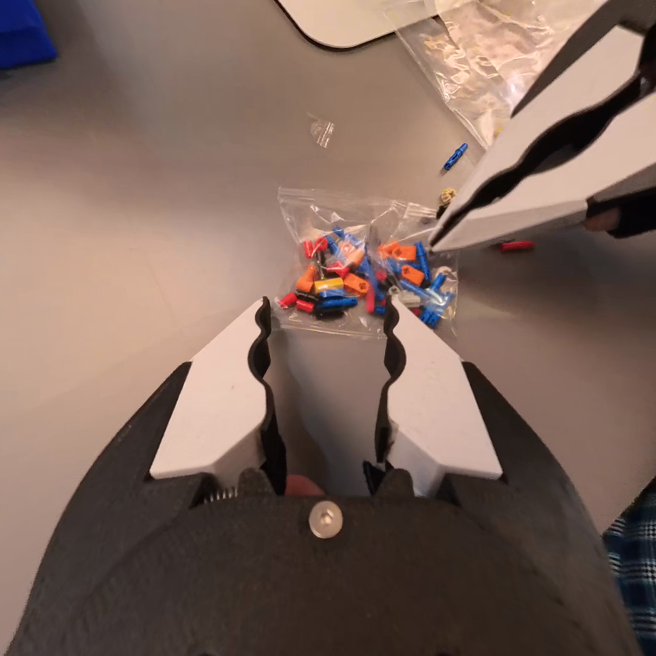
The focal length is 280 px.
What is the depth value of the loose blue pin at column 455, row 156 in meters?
0.19 m.
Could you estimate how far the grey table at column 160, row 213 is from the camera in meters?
0.16 m.
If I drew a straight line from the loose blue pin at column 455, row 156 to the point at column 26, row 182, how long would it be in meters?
0.26 m.
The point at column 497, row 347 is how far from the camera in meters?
0.17 m.
